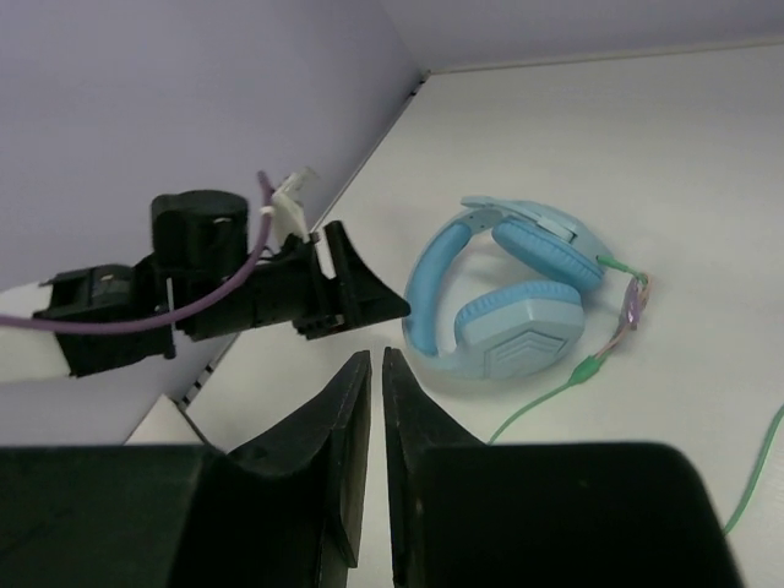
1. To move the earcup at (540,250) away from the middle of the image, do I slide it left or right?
Right.
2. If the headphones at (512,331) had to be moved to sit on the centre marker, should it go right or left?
Left.
